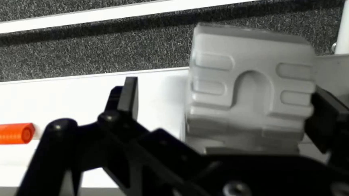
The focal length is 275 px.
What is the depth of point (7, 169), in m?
0.245
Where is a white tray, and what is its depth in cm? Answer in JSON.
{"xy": [94, 101], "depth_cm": 22.2}
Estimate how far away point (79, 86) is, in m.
0.219
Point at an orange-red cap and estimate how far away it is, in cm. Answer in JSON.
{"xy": [7, 133], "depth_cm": 22.8}
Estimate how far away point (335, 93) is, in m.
0.183
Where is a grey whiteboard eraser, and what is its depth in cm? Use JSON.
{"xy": [251, 61], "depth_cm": 13.9}
